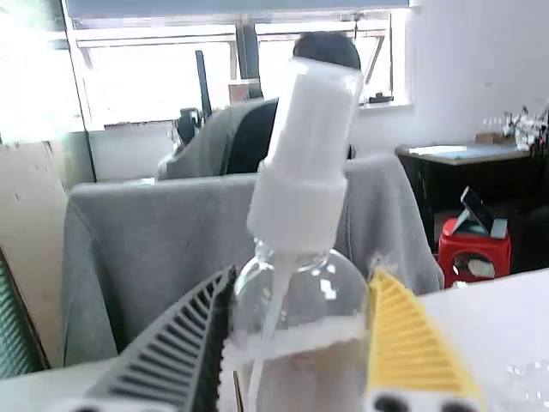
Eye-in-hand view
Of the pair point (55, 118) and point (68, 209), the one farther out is point (55, 118).
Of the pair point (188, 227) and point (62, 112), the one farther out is point (62, 112).
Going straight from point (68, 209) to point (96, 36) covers 1.61 metres.
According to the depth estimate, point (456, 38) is 1.75 metres from the camera.
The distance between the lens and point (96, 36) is 1.75 metres.
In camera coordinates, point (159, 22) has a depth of 1.69 metres.
